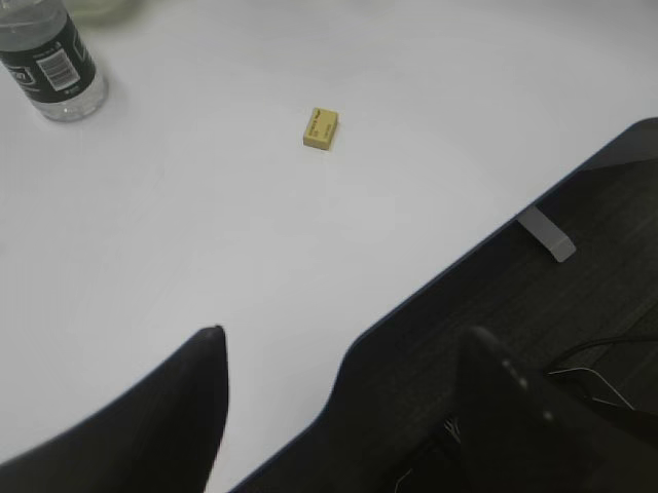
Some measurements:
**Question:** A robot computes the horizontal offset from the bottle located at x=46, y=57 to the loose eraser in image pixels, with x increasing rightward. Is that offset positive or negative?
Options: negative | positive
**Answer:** positive

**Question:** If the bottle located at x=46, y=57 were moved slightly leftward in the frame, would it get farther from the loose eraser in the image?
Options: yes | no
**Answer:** yes

